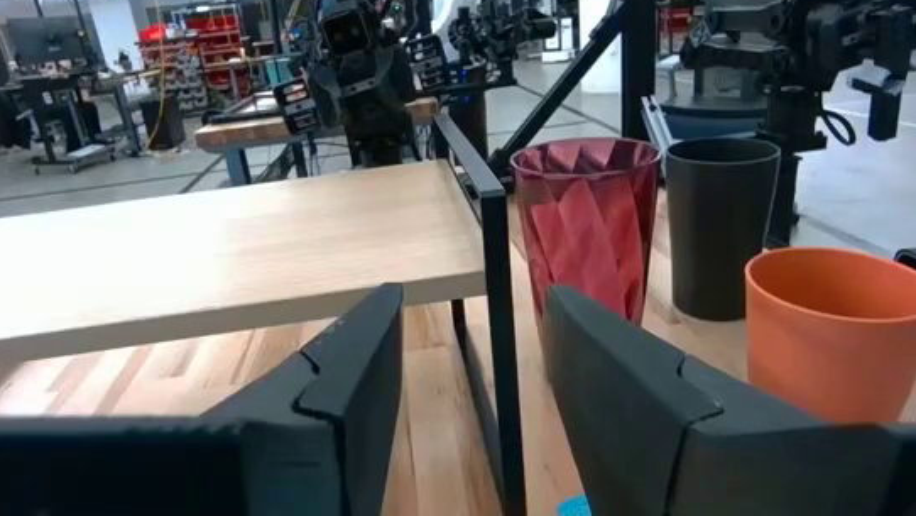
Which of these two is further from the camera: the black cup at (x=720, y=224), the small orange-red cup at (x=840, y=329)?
My answer is the black cup.

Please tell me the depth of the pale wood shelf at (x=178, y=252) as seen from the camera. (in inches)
Maybe 11.4 in.

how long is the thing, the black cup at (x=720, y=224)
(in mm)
Maybe 142 mm.

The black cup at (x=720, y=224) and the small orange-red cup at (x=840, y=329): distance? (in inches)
I get 6.2 in.

